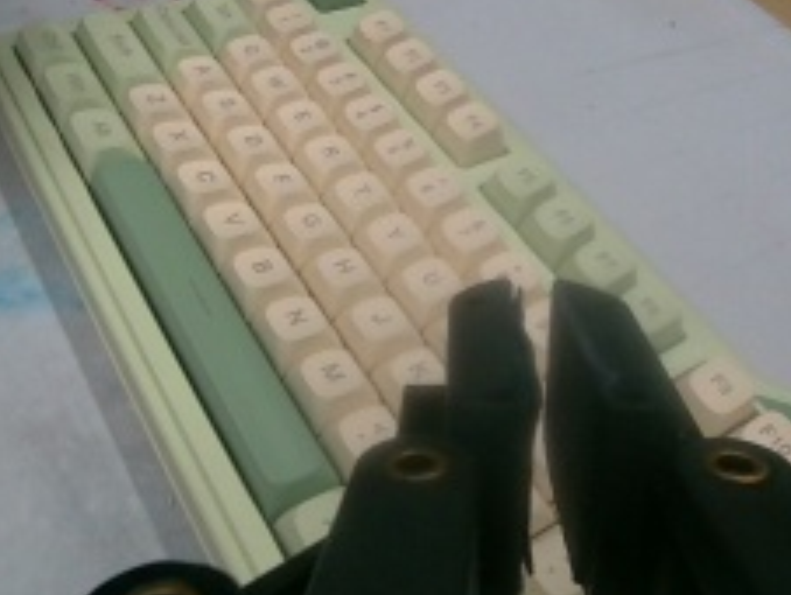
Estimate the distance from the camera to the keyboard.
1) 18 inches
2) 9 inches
2)
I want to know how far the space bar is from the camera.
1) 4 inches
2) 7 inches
2)
